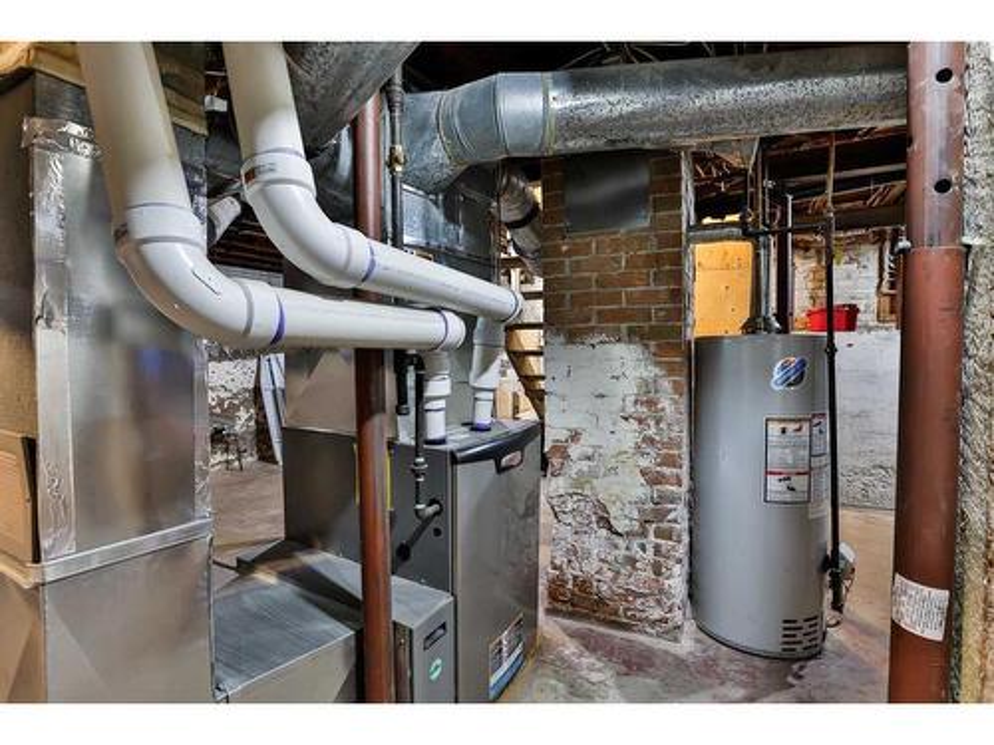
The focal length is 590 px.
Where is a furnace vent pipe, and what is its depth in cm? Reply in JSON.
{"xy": [651, 108], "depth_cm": 153.9}
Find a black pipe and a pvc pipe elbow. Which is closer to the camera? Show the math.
Black pipe: pixel (833, 412), depth: about 199.9 cm
Pvc pipe elbow: pixel (193, 279), depth: about 90.3 cm
Compare the depths: 90.3 < 199.9
Closer: pvc pipe elbow
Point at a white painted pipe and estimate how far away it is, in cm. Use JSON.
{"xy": [181, 233], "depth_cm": 90.1}
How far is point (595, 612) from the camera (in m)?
2.259
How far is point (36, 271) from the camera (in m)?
0.923
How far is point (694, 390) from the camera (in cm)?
221.1
